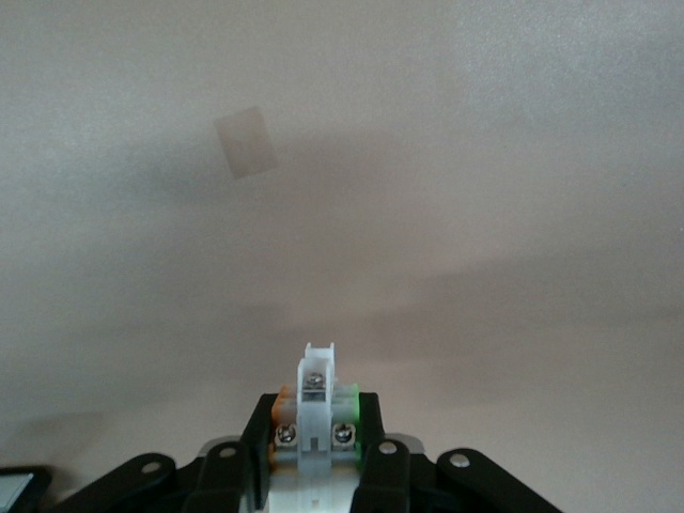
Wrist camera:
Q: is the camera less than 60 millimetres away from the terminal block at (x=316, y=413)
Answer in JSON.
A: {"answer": false}
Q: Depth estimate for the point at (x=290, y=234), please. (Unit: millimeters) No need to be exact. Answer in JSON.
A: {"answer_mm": 213}
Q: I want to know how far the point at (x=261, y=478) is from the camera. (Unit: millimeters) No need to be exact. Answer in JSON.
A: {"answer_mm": 127}
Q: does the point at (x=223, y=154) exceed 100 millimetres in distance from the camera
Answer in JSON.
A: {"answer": true}
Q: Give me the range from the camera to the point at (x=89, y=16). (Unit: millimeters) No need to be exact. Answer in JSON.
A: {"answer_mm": 182}
